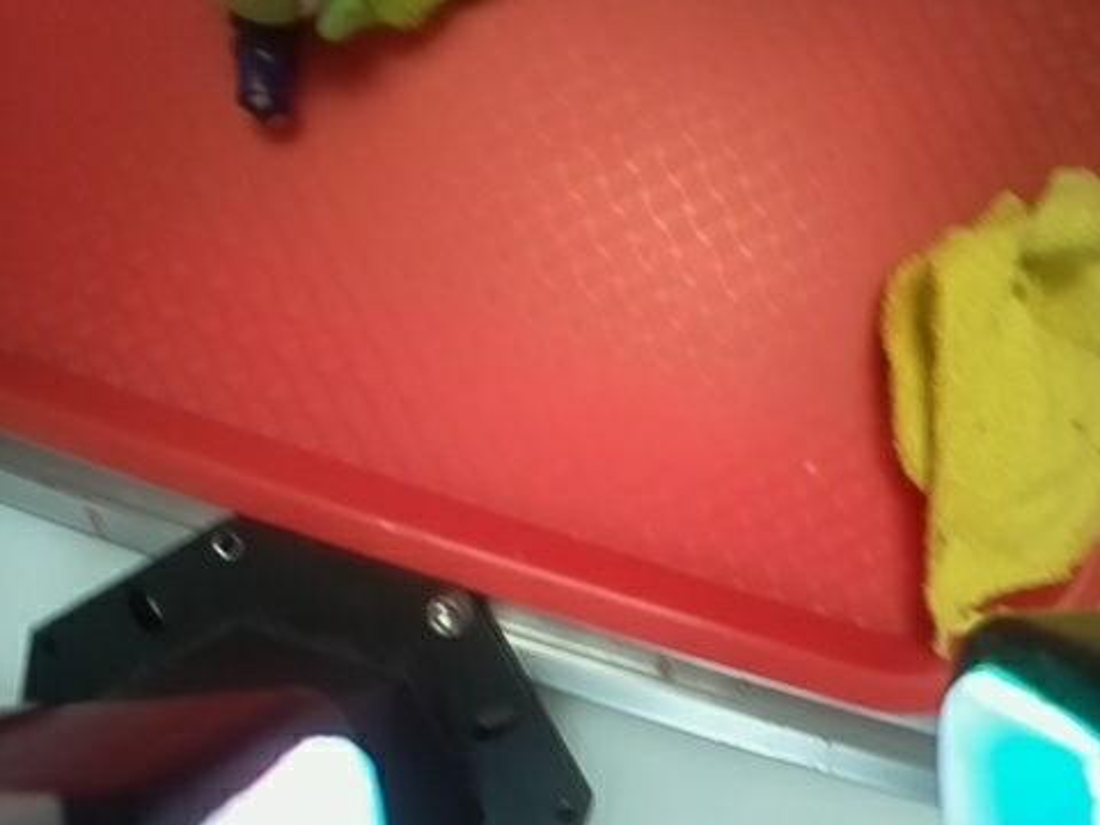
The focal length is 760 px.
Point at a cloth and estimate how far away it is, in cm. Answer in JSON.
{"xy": [1018, 404], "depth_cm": 20.3}
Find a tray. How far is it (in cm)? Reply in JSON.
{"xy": [651, 253], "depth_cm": 21.4}
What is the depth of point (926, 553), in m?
0.222
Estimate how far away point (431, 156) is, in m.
0.209
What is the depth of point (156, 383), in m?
0.208
